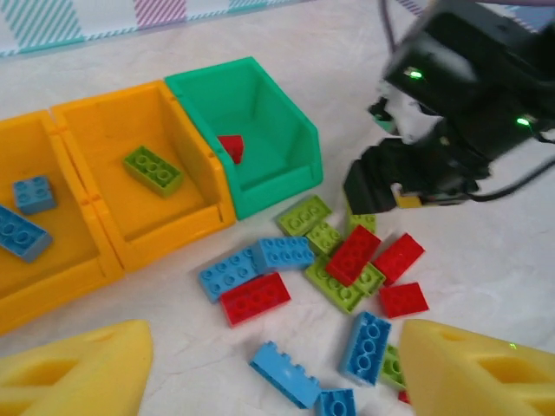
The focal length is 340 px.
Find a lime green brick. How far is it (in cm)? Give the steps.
Location: (162, 178)
Endpoints: (129, 155), (177, 188)
Apparent size = √((177 − 129)² + (188 − 155)²) = 58 px
Actual size ≈ 6.8 cm
Distance = focal length × actual size ÷ apparent size = 340 × 6.8 ÷ 58 = 39.9 cm
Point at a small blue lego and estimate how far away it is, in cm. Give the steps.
Location: (33, 195)
Endpoints: (28, 179), (38, 211)
Apparent size = √((38 − 28)² + (211 − 179)²) = 34 px
Actual size ≈ 3.6 cm
Distance = focal length × actual size ÷ apparent size = 340 × 3.6 ÷ 34 = 36.0 cm
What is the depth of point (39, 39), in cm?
49.5
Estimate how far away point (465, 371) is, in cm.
6.3
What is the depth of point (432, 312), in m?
0.38
